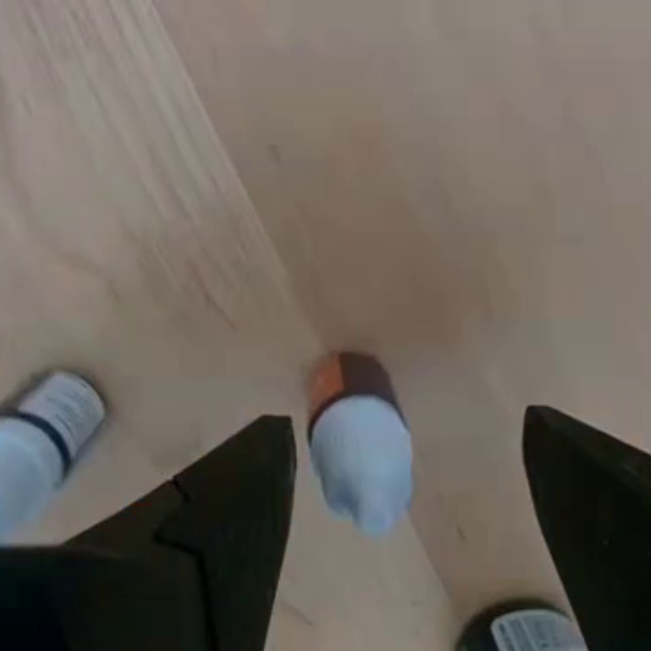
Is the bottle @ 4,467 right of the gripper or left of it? Left.
